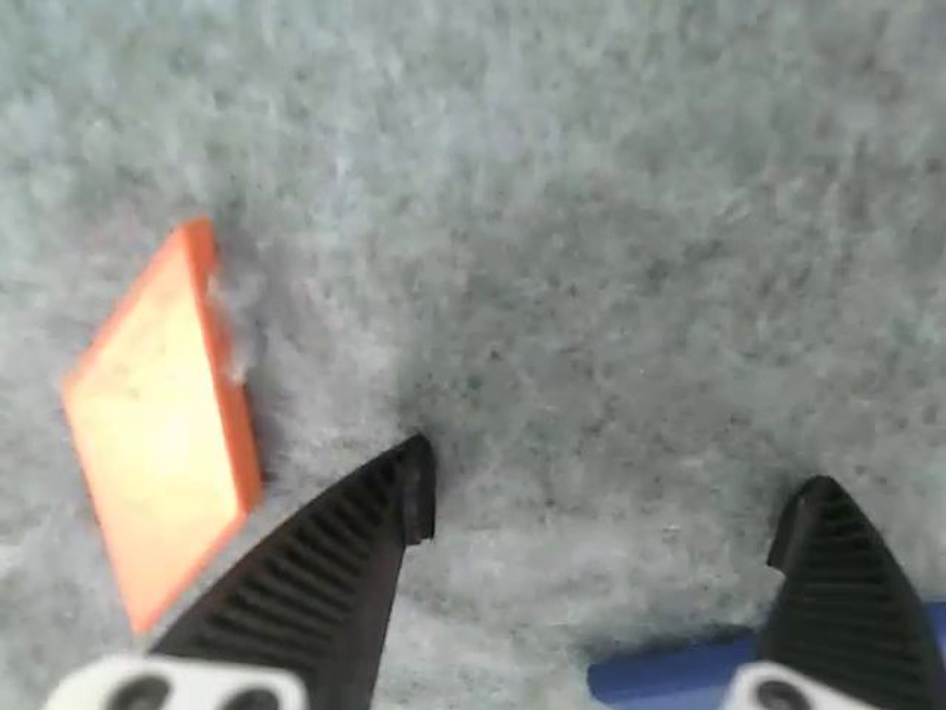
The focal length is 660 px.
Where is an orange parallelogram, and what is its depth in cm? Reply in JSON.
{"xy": [155, 422], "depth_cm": 10.8}
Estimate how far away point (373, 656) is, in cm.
9.4
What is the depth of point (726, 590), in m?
0.125
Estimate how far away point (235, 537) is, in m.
0.121
